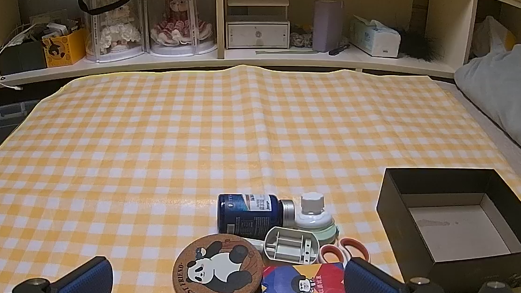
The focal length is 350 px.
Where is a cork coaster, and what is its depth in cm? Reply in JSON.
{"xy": [217, 271], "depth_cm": 35.4}
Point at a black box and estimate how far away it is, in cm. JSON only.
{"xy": [457, 228], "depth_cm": 40.7}
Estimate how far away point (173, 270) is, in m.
0.362
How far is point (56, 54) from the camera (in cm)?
84.3
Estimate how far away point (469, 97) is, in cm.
71.8
